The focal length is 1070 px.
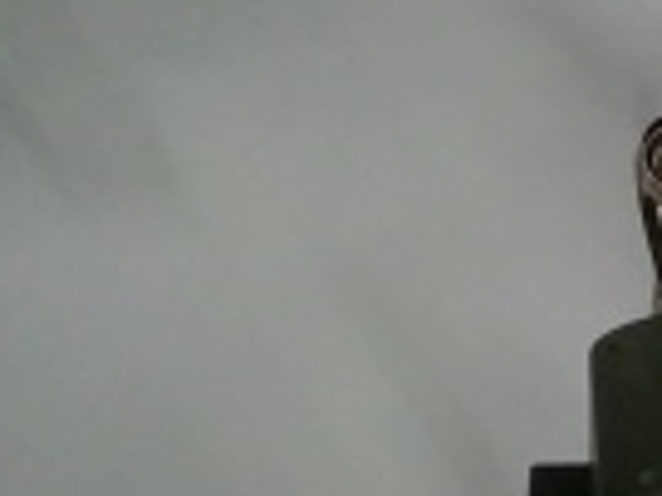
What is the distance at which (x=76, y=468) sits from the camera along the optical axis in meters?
0.34

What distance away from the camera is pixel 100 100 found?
40.0cm

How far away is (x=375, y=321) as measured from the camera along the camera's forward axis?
33.4cm

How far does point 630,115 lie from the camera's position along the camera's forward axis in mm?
336

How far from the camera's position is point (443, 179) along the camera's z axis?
1.137ft

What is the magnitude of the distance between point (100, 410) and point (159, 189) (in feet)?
0.25

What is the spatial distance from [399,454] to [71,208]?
0.14 meters

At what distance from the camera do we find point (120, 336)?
35.9cm

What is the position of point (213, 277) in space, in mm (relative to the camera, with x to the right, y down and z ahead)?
(-35, 10, 358)

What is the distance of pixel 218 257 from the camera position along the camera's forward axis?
36.0 cm

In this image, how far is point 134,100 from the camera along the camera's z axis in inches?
15.58

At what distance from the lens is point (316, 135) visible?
0.37 metres

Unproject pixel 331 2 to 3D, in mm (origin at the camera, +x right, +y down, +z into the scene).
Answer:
(3, -84, 389)

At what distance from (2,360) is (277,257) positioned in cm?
9.2

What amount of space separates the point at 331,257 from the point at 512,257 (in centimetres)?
5.8

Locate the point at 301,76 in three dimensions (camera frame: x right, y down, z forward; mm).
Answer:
(-7, -57, 380)

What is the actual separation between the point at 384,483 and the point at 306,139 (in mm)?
120
